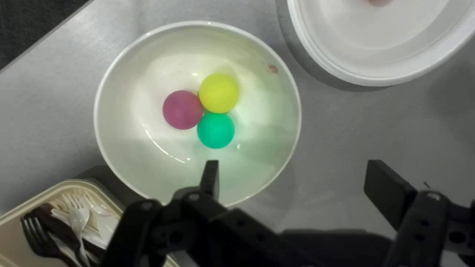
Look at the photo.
From where this photo was taken, how far away is the yellow ball at pixel (218,94)? -> 25.8 cm
Does the green ball at pixel (215,128) measure wider than 6 cm across? Write 1 for yes and 0 for no. -> 0
What does the yellow ball at pixel (218,94) measure across? -> 3.9 cm
Give me the range from the camera to the white bowl at pixel (156,154). -> 30.4 cm
What distance is the green ball at pixel (215,128) from the camera at? -> 27.4 cm
